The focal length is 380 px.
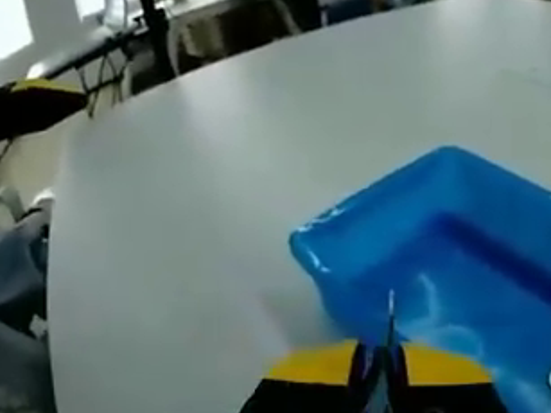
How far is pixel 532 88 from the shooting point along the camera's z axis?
1.165ft

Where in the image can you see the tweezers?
(379, 408)

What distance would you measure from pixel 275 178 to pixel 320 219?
14.3 cm

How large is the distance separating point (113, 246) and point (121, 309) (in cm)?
7.6

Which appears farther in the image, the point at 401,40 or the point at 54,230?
the point at 401,40

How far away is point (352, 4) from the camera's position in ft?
6.35

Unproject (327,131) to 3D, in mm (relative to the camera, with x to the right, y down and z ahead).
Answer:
(52, -75, 378)

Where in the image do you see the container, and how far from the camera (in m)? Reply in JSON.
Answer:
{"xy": [496, 275], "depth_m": 0.190}

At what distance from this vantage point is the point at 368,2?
1.88 metres

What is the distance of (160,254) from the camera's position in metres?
0.29

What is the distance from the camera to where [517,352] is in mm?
151

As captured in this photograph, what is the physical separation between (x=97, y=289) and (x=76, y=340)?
4.8cm

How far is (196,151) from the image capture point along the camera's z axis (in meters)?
0.41

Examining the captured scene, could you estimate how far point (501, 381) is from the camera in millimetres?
144

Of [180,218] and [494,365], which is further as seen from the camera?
[180,218]

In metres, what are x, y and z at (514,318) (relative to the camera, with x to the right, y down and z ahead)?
(0.121, 0.064, 0.166)

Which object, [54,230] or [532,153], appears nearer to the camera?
[532,153]

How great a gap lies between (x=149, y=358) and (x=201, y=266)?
0.08 m

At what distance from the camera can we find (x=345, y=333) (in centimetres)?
19.9
